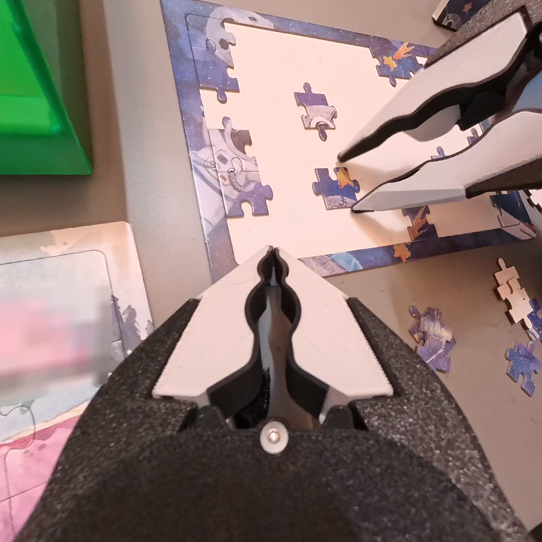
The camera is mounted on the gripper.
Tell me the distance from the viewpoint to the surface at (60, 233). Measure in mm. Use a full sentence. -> Relative to the camera, the surface at (60, 233) sits at a depth of 127 mm.
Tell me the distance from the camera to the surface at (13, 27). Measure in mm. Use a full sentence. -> In camera coordinates, the surface at (13, 27) has a depth of 69 mm.
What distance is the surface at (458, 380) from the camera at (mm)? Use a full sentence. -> The camera is separated from the surface at (458, 380) by 170 mm.
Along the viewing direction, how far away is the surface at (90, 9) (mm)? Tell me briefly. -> The depth of the surface at (90, 9) is 163 mm.
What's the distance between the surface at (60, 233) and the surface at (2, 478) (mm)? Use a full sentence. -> The distance from the surface at (60, 233) to the surface at (2, 478) is 103 mm.
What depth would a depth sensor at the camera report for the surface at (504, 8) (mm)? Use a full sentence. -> In camera coordinates, the surface at (504, 8) has a depth of 122 mm.
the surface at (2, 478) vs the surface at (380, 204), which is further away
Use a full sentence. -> When the surface at (2, 478) and the surface at (380, 204) are compared by camera distance, the farther is the surface at (380, 204).
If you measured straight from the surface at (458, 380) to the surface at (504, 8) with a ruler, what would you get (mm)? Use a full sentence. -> As the crow flies, the surface at (458, 380) to the surface at (504, 8) is 211 mm.
